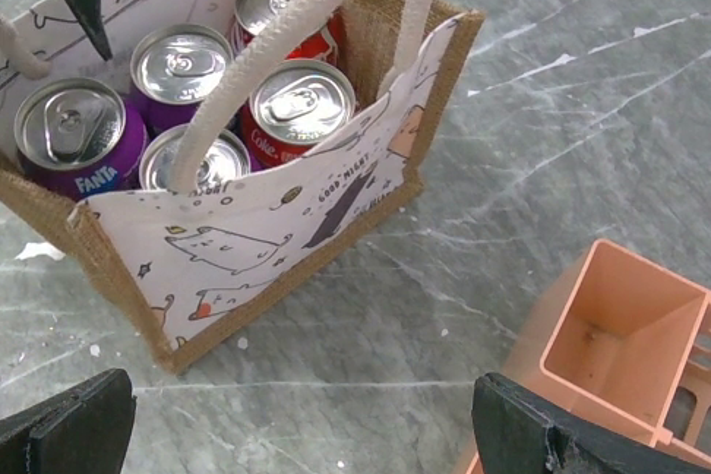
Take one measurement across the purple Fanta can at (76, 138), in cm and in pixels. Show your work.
Physical span ≈ 6.0 cm
Endpoints: (19, 151), (144, 123)
Span in the image = √((144 − 19)² + (151 − 123)²) = 128 px
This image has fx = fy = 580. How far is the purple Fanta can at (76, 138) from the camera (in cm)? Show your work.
Depth = focal length × physical span / span in the image = 580 × 6.0 / 128 = 27.2 cm
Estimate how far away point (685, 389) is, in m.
0.365
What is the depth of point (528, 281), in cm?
39.0
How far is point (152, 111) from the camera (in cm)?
29.6
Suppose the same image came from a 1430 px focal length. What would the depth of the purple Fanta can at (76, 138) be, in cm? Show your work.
Depth = focal length × physical span / span in the image = 1430 × 6.0 / 128 = 67.0 cm
